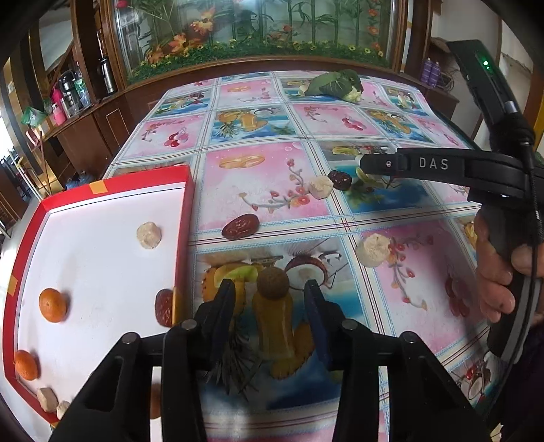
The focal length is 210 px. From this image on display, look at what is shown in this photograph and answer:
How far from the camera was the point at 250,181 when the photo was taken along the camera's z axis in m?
0.219

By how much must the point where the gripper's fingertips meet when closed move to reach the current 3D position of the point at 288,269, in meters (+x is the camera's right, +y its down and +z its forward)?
(0.014, -0.004, 0.029)

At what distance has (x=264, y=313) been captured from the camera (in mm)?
140

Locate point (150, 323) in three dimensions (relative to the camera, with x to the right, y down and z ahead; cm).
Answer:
(-8.9, 6.9, 12.7)

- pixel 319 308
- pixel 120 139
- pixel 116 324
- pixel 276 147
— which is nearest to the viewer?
pixel 319 308

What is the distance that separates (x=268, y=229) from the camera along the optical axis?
0.598 feet

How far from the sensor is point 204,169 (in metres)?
0.235

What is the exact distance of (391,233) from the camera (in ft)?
0.576

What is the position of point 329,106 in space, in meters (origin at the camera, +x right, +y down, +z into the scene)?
(0.118, -0.243, 0.350)

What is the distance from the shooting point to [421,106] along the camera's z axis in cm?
41.5

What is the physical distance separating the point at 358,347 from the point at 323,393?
0.249 ft

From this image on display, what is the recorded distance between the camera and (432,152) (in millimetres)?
80

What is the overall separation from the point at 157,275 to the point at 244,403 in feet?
0.384

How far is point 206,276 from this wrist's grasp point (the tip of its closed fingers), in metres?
0.057

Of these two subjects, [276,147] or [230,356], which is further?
[276,147]

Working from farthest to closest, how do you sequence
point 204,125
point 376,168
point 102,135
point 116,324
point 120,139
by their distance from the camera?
point 120,139
point 102,135
point 204,125
point 376,168
point 116,324

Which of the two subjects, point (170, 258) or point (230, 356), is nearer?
point (230, 356)

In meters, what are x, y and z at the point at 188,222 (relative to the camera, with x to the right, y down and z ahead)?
(-0.072, -0.007, 0.177)

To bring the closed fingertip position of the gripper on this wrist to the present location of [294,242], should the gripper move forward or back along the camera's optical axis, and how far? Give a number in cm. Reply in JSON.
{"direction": "forward", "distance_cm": 4.3}

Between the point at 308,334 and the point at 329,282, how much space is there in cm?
4.3

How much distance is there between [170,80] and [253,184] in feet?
3.931

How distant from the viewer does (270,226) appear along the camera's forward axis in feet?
0.603

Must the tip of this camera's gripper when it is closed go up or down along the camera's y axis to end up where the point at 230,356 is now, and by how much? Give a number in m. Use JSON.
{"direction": "down", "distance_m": 0.050}

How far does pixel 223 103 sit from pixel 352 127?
0.260 metres

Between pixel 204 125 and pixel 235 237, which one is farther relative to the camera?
pixel 204 125

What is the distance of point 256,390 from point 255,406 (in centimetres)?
1.3

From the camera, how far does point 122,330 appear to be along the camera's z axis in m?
0.119
